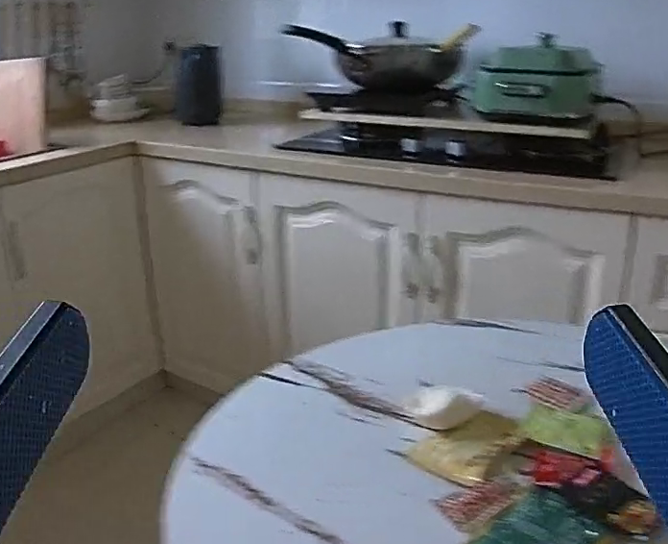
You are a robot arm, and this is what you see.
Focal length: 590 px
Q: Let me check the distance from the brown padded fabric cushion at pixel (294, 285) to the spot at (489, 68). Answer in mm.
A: Not found.
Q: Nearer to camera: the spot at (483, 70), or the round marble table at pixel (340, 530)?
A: The round marble table at pixel (340, 530).
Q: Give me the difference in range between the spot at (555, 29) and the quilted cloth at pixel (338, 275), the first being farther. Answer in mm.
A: Quilted cloth not visible.
